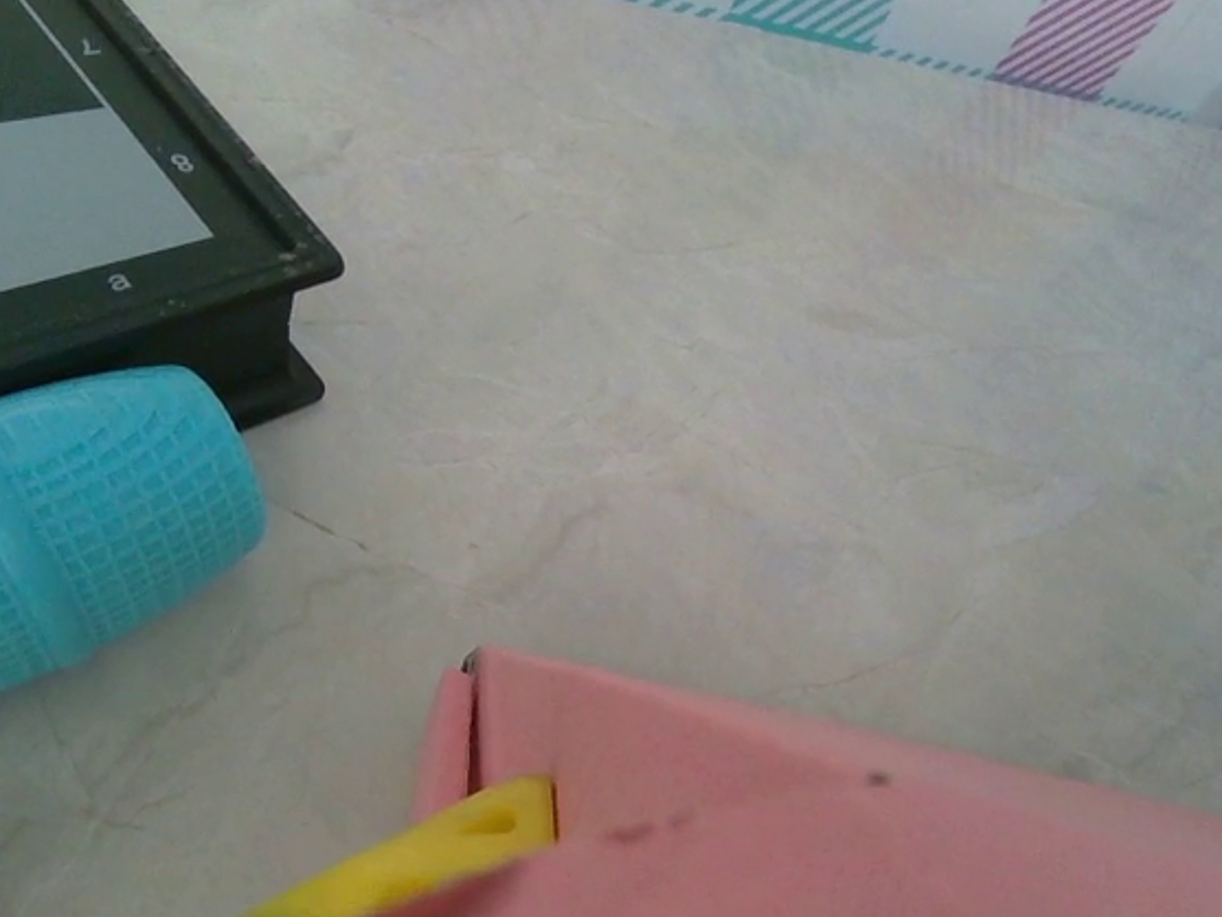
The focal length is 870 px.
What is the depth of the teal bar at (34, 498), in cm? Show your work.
Physical span: about 4.2 cm
Edges: (1, 399), (87, 657)
Span in pixels = sqrt((87 - 1)^2 + (657 - 399)^2) = 272 px
Depth = focal length * physical span / span in pixels = 870 * 4.2 / 272 = 13.4 cm
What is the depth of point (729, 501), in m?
0.227
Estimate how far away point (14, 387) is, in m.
0.138
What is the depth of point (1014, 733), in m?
0.214
